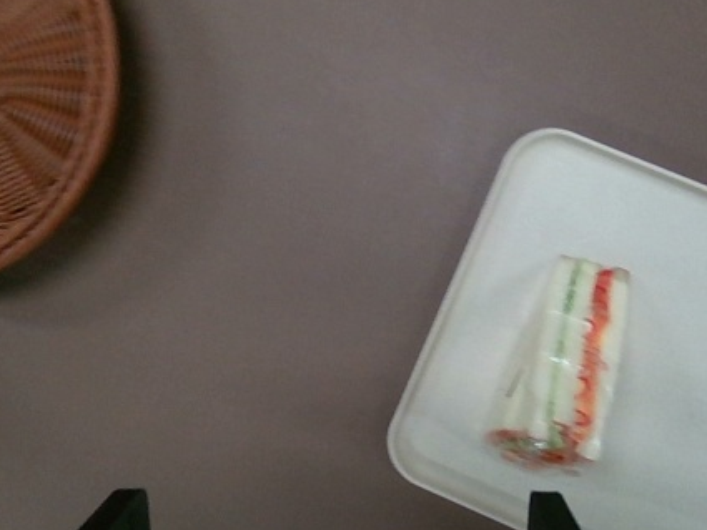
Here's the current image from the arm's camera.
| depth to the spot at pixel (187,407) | 19.3 inches |
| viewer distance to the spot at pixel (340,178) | 18.4 inches |
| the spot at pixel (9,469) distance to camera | 20.5 inches |
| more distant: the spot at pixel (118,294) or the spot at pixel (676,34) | The spot at pixel (118,294) |
